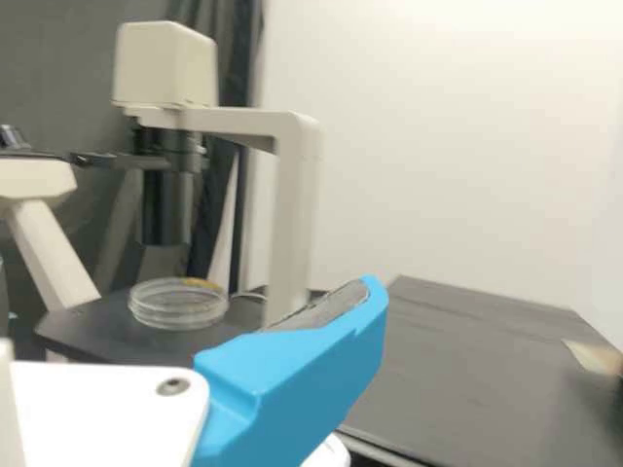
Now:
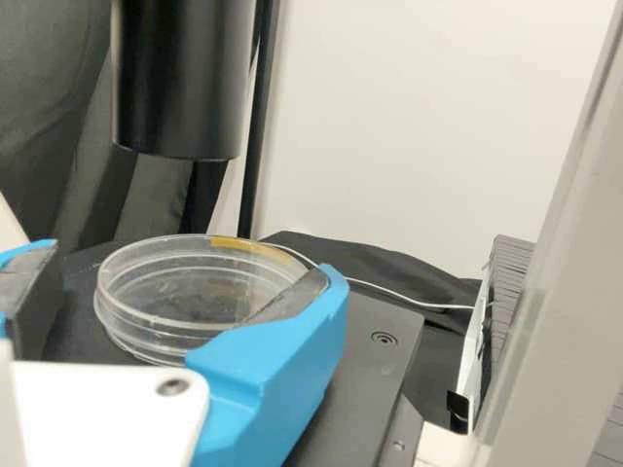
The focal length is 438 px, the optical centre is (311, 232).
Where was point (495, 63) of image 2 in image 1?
[401, 202]
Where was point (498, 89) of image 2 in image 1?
[406, 219]
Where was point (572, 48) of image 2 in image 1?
[448, 189]
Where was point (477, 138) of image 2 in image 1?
[398, 253]
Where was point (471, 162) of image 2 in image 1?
[397, 271]
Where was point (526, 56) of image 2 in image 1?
[419, 197]
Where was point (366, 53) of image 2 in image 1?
[316, 201]
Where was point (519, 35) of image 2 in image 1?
[412, 184]
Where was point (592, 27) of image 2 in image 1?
[458, 176]
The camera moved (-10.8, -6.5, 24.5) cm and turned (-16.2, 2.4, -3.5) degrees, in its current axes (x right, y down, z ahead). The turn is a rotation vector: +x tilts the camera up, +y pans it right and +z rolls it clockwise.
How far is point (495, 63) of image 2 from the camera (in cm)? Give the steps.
In image 1: (401, 202)
Lens distortion: small
With the camera's turn undone = (401, 202) rotated by (16.2, -2.4, 3.5) degrees = (392, 78)
Shift in x = 392 - 495 = -103 px
Pixels from centre = 392 - 311 = 81 px
Depth = (focal length * move right - pixels from centre * move ahead) / shift = (438 * (-10.8) - 81 * 24.5) / (-103) = (-4730.4 - 1984.5) / (-103) = -6714.9 / (-103) = 65.2 cm
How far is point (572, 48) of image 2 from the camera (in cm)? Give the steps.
In image 1: (448, 189)
Lens distortion: small
With the camera's turn undone = (448, 189) rotated by (16.2, -2.4, 3.5) degrees = (443, 67)
Shift in x = 443 - 572 = -129 px
Pixels from centre = 443 - 311 = 132 px
Depth = (focal length * move right - pixels from centre * move ahead) / shift = (438 * (-10.8) - 132 * 24.5) / (-129) = (-4730.4 - 3234) / (-129) = -7964.4 / (-129) = 61.7 cm
